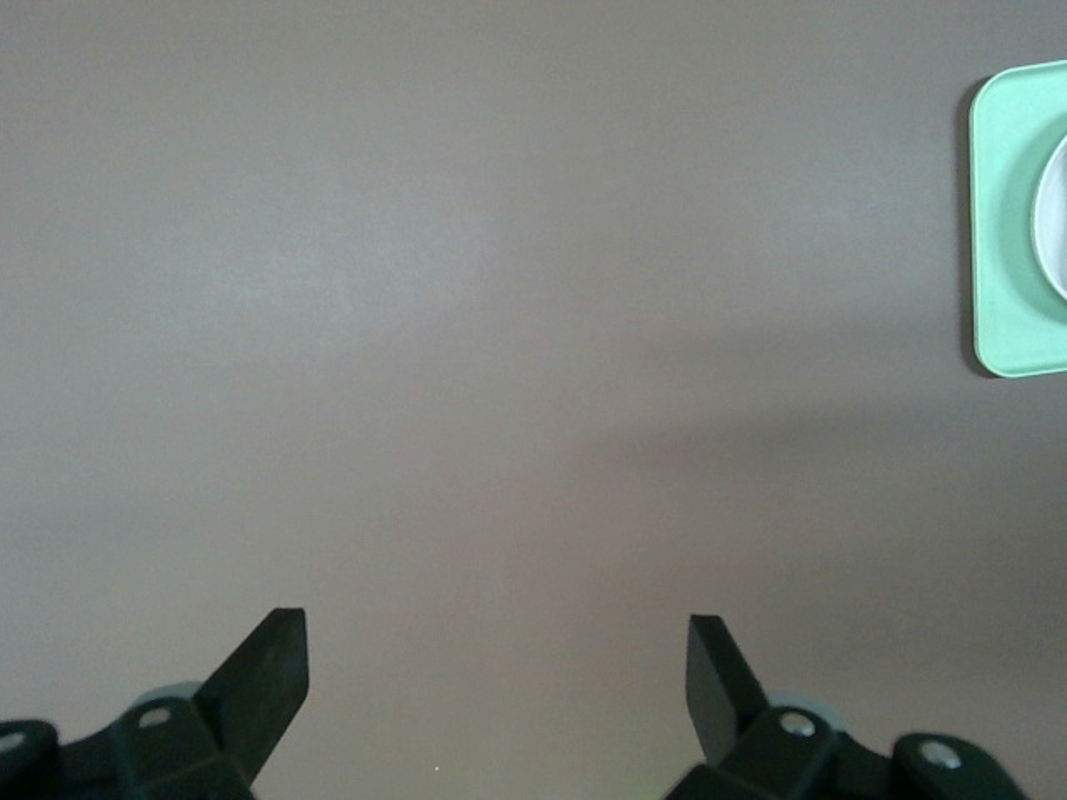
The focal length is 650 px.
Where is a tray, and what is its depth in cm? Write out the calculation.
Pixel: (1021, 107)
Endpoints: (1018, 69), (1018, 375)
Apparent size = 375 − 69 = 306 px
True size ≈ 26.4 cm
Distance from the camera = focal length × true size / apparent size = 650 × 26.4 / 306 = 56.1 cm
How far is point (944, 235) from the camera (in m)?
0.57
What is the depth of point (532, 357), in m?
0.59
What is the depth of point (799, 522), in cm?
61.0
